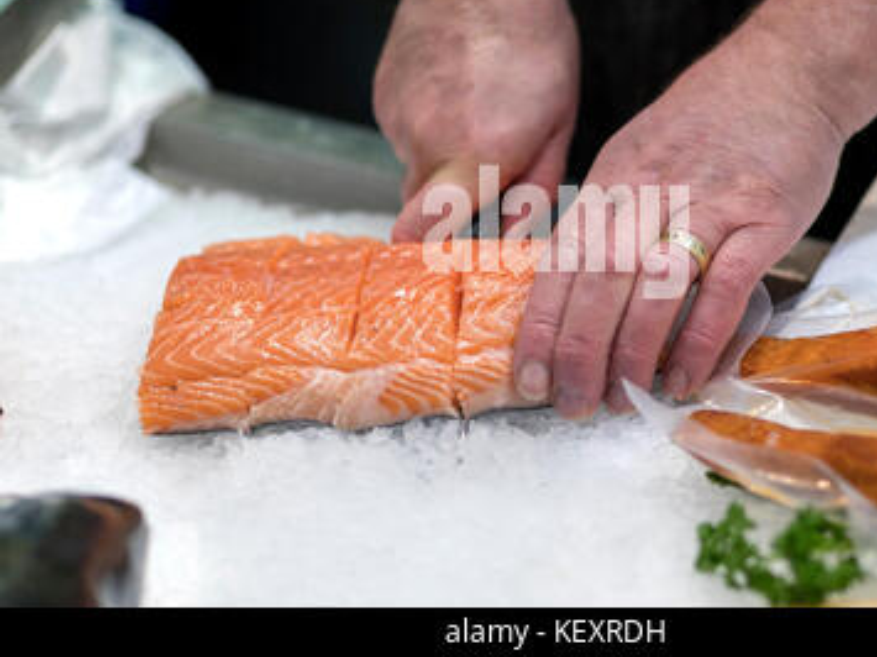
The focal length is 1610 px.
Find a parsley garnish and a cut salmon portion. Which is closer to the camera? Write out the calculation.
Parsley garnish: at (789, 549), depth ≈ 76.6 cm
Cut salmon portion: at (337, 334), depth ≈ 87.9 cm
Comparison: 76.6 < 87.9
Closer: parsley garnish
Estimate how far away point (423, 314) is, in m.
0.885
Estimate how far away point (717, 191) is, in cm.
86.0
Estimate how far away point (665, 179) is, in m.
0.868
